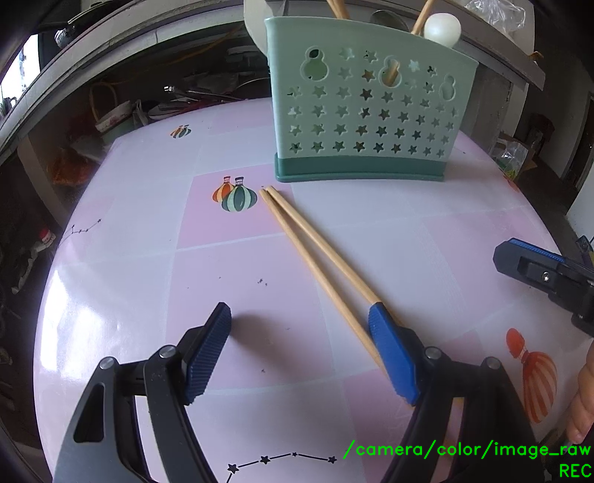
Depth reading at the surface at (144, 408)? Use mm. 85
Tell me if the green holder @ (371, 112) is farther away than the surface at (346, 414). yes
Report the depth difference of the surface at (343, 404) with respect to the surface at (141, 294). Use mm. -37
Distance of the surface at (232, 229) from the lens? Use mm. 166
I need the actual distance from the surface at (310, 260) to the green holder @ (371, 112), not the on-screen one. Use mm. 129
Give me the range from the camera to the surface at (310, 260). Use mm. 145
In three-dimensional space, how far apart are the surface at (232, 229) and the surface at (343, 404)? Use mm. 137
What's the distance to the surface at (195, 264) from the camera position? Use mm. 147
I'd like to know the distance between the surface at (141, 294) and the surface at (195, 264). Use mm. 47
